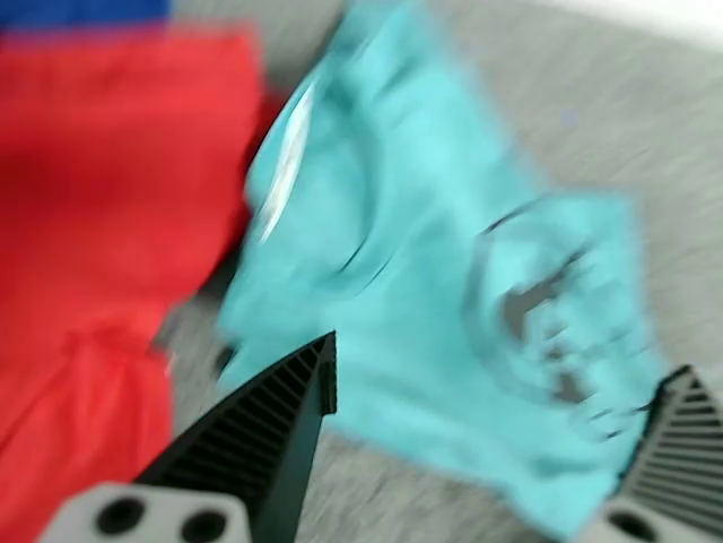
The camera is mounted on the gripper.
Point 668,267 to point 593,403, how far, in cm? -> 9.7 cm
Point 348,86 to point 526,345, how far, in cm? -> 15.4 cm
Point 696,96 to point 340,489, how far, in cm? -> 31.1 cm
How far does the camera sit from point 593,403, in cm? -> 26.3 cm
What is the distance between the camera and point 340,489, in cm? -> 24.6 cm
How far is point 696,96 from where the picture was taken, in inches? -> 12.4 in
